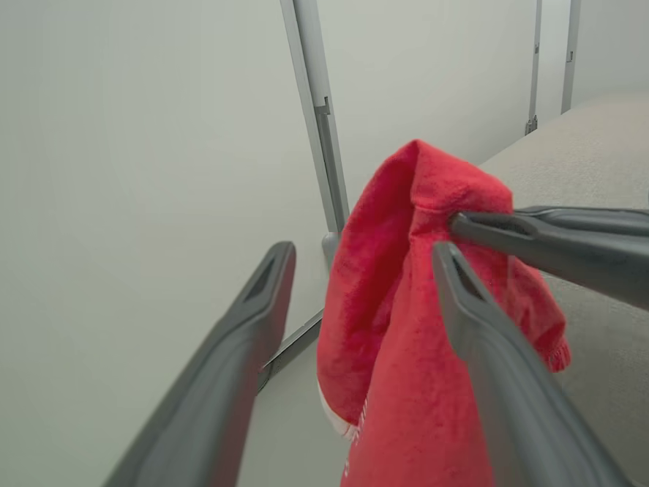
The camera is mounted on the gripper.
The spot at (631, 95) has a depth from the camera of 78.9 cm.
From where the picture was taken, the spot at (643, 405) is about 30.2 cm away.
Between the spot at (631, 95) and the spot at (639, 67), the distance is 35.5 cm.
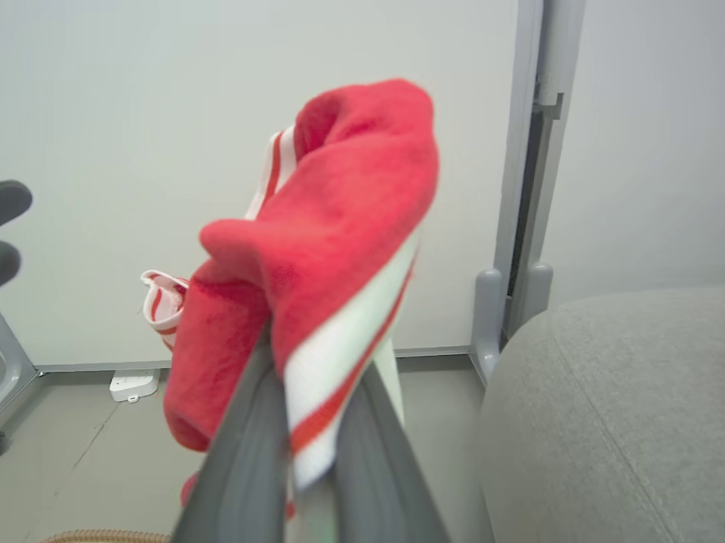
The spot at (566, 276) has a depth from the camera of 66.2 cm.
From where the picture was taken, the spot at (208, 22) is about 43.7 cm away.
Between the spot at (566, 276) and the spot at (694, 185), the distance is 21.5 cm.
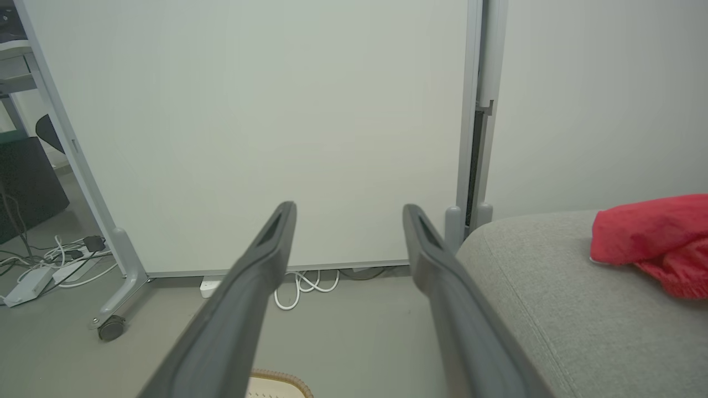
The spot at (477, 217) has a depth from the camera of 72.0 cm.
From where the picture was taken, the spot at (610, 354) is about 21.2 cm away.
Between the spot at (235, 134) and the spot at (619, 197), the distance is 99.0 cm.
